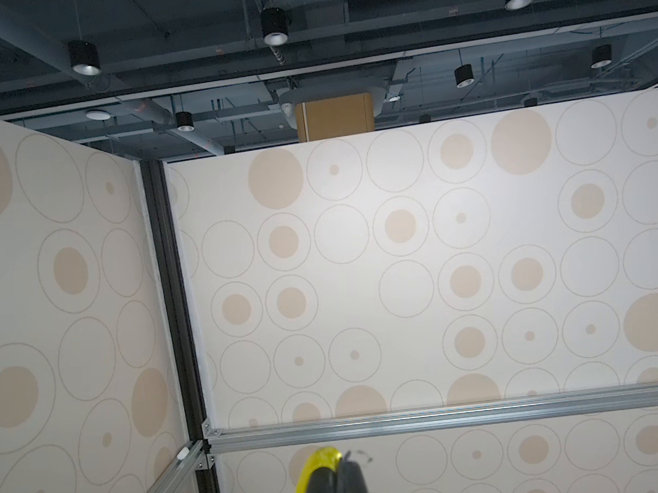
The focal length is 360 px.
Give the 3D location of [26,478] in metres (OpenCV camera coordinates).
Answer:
(-0.321, 0.231, 0.369)

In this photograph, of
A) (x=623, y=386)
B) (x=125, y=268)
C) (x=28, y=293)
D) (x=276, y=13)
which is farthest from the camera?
(x=276, y=13)

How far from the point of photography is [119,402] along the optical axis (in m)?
0.528

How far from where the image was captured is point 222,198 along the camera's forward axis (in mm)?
693

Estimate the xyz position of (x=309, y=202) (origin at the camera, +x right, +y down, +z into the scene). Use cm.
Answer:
(-3.7, -7.4, 68.0)

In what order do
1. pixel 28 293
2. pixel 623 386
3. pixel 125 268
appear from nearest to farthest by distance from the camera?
pixel 28 293
pixel 125 268
pixel 623 386

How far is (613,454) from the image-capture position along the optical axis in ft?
2.209

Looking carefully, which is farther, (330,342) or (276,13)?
(276,13)

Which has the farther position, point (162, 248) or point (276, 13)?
point (276, 13)

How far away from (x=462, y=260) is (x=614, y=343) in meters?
0.323

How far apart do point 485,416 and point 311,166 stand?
0.549 metres

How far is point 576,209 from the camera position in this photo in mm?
641

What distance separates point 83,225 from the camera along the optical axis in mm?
514

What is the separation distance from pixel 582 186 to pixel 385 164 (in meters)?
0.347

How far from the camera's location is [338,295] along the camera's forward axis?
68.9 centimetres

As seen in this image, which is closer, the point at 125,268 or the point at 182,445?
the point at 125,268

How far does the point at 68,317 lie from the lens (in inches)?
18.13

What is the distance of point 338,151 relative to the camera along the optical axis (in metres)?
0.669

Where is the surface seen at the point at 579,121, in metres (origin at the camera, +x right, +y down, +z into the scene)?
(0.433, -0.200, 0.631)

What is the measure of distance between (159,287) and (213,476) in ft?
1.246

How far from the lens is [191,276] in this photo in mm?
707

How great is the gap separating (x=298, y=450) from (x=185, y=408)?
0.789 ft

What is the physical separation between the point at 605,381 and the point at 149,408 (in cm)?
83.7
